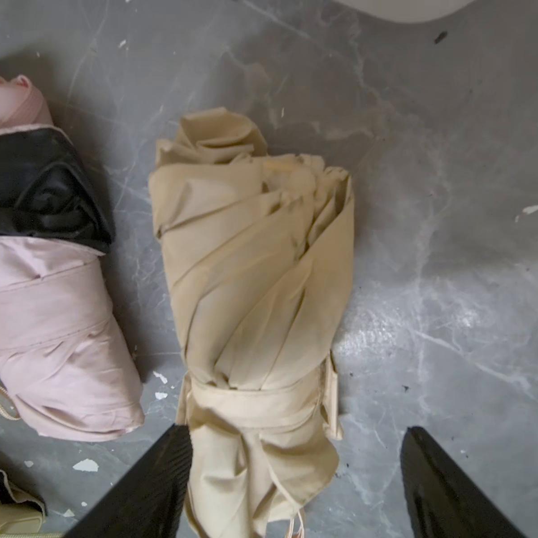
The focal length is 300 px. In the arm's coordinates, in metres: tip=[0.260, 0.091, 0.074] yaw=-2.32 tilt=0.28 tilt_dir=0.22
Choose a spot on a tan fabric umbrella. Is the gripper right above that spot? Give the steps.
Tan fabric umbrella: pixel (252, 215)
Spot straight below the gripper: (304, 392)
Error right in the picture ≈ -0.018 m
Error up in the picture ≈ 0.063 m
Picture right, in the arm's axes = (cos(yaw), sin(yaw)) = (cos(-2.32), sin(-2.32)) = (-0.681, -0.732)
Picture up, in the arm's axes = (-sin(yaw), cos(yaw)) = (0.732, -0.681)
Move = error right × picture right + error up × picture up = -0.018 × (-0.681, -0.732) + 0.063 × (0.732, -0.681) = (0.058, -0.030) m
Goal = tip + move = (0.260, 0.091) + (0.058, -0.030) = (0.318, 0.061) m
Length of the move = √(0.058² + (-0.030)²) = 0.065 m
Lined up (within 0.02 m)? 0.065 ≥ 0.02, so no
